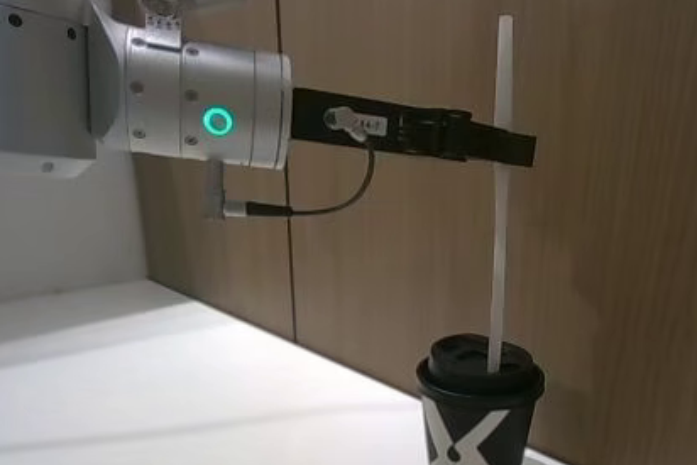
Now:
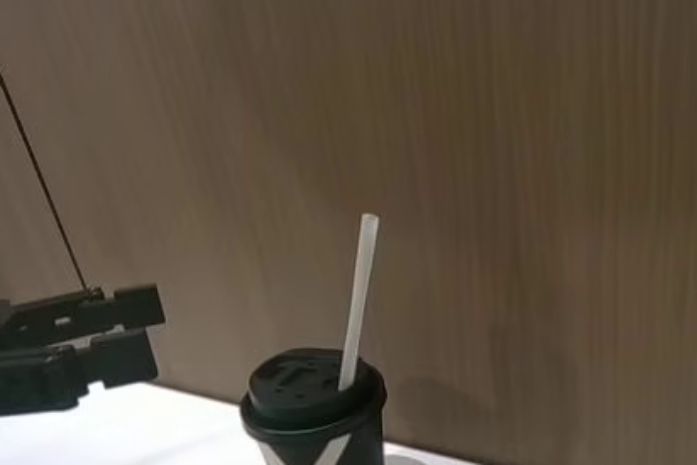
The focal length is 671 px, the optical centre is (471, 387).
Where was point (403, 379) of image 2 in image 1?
[554, 389]
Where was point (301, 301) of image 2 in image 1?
[480, 303]
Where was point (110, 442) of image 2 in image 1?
[283, 391]
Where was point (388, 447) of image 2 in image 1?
[523, 450]
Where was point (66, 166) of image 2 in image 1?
[312, 158]
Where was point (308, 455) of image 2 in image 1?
[468, 420]
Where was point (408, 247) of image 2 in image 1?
[592, 268]
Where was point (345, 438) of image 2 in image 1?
[504, 413]
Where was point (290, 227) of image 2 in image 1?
[489, 235]
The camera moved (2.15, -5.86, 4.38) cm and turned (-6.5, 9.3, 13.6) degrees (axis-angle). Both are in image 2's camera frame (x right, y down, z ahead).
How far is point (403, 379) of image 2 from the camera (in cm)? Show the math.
Match in image 1: (554, 389)
Lens distortion: small
Corrected for the turn = (554, 389) rotated by (6.5, -9.3, -13.6) degrees = (435, 307)
Shift in y = 307 - 379 = -72 px
Pixels from centre = 307 - 387 = -80 px
Depth = (focal length * move down - pixels from centre * move ahead) / shift = (671 * (-5.86) - (-80) * 4.38) / (-72) = (-3932.06 - (-350.4)) / (-72) = -3581.66 / (-72) = 49.7 cm
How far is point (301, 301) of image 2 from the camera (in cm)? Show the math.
Match in image 1: (480, 303)
Lens distortion: small
Corrected for the turn = (480, 303) rotated by (6.5, -9.3, -13.6) degrees = (340, 237)
Shift in y = 237 - 301 = -64 px
Pixels from centre = 237 - 387 = -150 px
Depth = (focal length * move down - pixels from centre * move ahead) / shift = (671 * (-5.86) - (-150) * 4.38) / (-64) = (-3932.06 - (-657)) / (-64) = -3275.06 / (-64) = 51.2 cm
